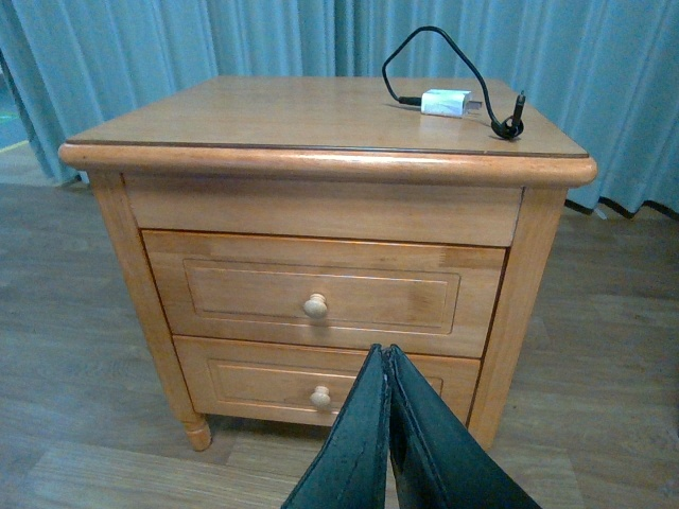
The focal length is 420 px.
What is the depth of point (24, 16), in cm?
130.7
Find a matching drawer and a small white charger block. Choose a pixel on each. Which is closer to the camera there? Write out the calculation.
Matching drawer: at (317, 398), depth ≈ 53.4 cm
Small white charger block: at (447, 102), depth ≈ 45.3 cm
Depths: 45.3 < 53.4
Closer: small white charger block
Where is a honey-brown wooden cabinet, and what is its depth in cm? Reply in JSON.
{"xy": [319, 159], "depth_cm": 37.0}
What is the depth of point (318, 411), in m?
0.571
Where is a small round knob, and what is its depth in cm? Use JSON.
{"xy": [315, 305], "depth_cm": 44.8}
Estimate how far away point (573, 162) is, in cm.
34.8
